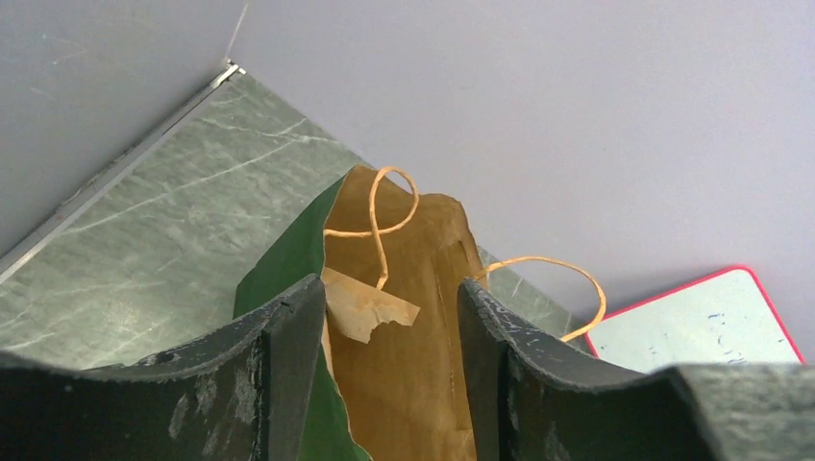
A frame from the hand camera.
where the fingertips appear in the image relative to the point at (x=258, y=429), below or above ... above
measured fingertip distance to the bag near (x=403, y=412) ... 25.1cm
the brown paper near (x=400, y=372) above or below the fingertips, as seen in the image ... below
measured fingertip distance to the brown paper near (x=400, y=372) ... 24.6cm
